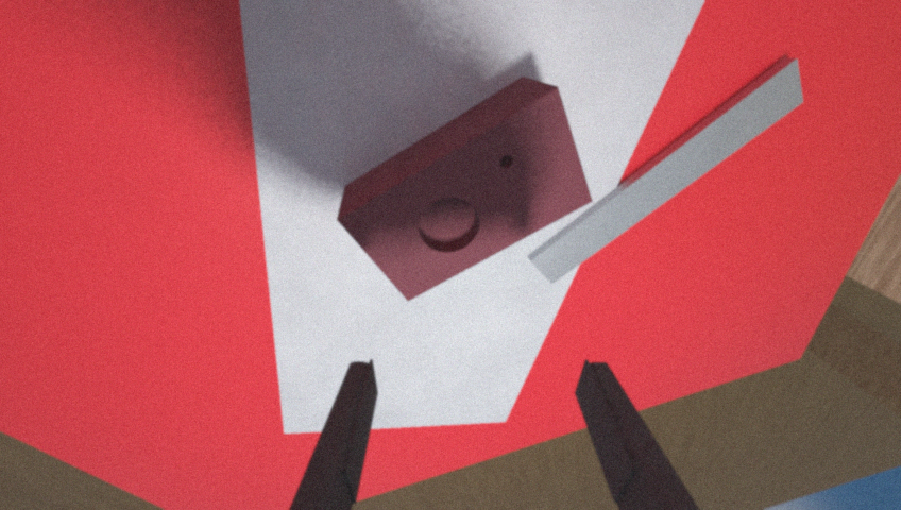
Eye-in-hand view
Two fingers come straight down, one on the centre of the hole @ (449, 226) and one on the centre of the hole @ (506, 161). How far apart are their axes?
41 millimeters

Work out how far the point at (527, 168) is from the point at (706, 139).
134 millimeters

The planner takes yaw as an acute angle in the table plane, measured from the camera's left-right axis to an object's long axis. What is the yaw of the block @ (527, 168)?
28°

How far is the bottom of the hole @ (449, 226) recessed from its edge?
10 millimeters

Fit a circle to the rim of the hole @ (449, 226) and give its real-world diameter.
31 millimeters

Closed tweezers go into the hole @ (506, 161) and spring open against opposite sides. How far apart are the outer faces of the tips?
6 millimeters

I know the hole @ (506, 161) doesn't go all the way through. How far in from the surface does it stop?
5 millimeters

